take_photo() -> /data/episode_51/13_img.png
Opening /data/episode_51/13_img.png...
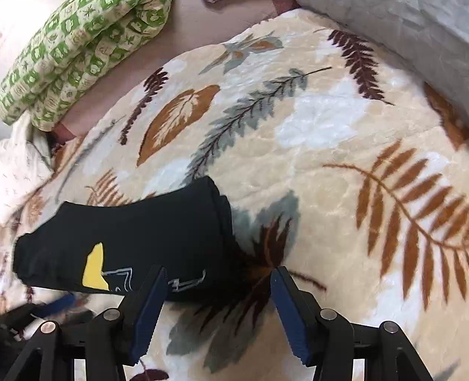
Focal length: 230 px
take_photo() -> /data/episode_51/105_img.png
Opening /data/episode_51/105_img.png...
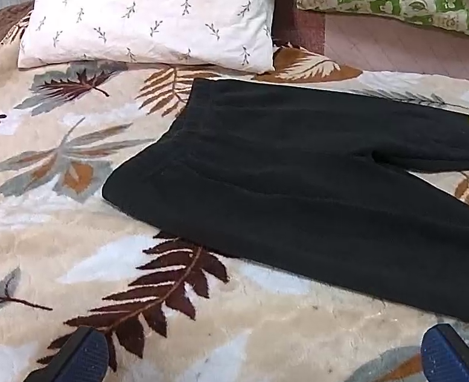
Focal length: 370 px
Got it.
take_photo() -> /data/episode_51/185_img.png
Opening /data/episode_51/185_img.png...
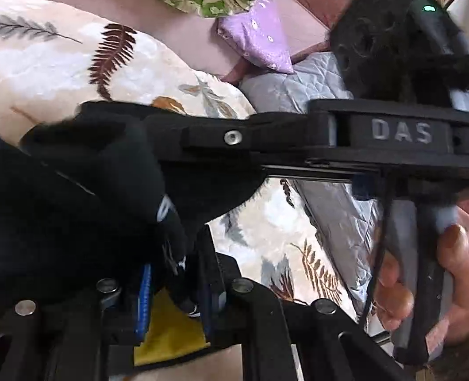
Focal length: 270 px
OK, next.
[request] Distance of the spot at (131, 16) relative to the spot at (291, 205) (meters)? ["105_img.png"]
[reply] Around 0.358m.
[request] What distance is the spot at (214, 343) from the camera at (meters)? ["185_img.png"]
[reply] Around 0.072m.
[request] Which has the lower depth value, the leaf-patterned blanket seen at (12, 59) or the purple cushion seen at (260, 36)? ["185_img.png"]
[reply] The leaf-patterned blanket.
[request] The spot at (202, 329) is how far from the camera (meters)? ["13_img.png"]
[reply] Around 0.165m.
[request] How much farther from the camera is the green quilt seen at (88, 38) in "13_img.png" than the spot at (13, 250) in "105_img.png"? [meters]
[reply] 0.038m.
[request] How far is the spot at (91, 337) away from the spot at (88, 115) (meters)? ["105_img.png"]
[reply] Around 0.370m.
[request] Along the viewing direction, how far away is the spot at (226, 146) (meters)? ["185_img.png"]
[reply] Around 0.093m.
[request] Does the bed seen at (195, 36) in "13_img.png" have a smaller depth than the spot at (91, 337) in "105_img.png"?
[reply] No.
